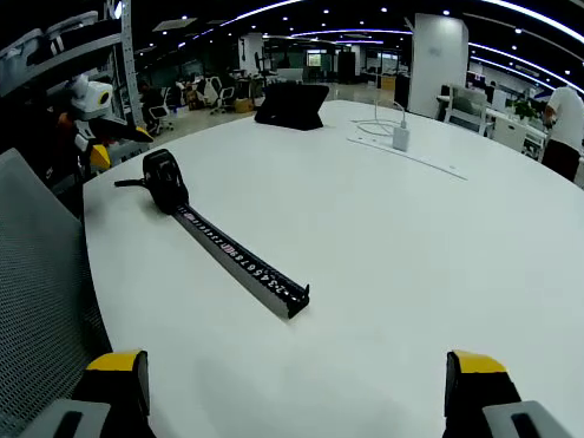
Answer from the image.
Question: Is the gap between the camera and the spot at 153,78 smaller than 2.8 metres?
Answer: No.

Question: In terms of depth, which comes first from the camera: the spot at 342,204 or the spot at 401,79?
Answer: Depth-wise, of the spot at 342,204 and the spot at 401,79, the nearer is the spot at 342,204.

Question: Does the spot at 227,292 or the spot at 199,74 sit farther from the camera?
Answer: Out of the spot at 227,292 and the spot at 199,74, the one further from the camera is the spot at 199,74.

